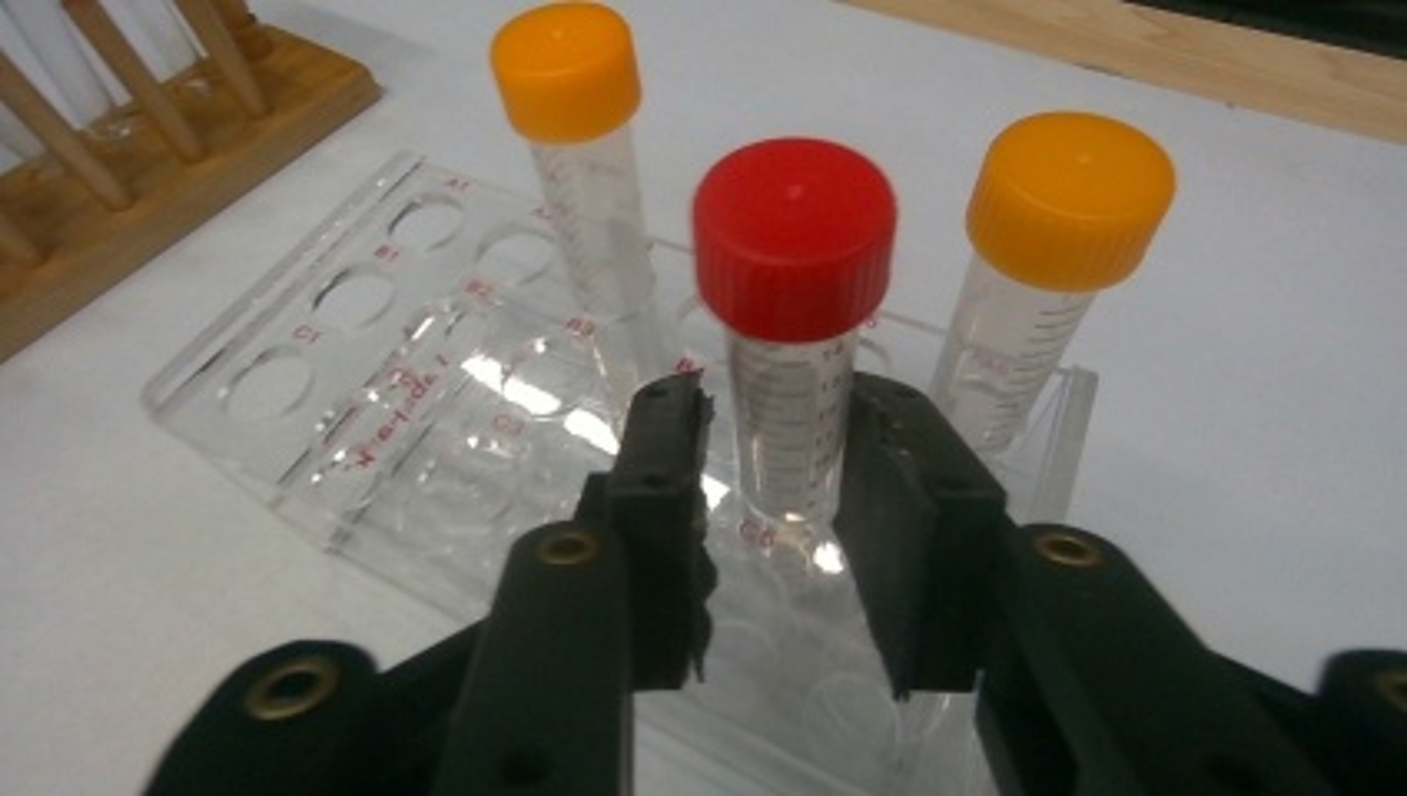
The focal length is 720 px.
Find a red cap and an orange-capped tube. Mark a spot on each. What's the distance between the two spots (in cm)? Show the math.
Red cap: pixel (794, 200), depth ~ 6.6 cm
Orange-capped tube: pixel (1076, 184), depth ~ 8.0 cm
Gap in the image plane ~ 3.4 cm
Depth gap = 8.0 - 6.6 = 1.4 cm
Distance = sqrt(gap in the image plane**2 + depth gap**2) = sqrt(3.4**2 + 1.4**2) = 3.7 cm
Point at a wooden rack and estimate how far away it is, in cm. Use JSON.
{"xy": [104, 200], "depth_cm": 24.4}
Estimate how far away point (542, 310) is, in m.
0.142
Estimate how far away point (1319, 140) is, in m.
0.260
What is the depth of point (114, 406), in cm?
22.1
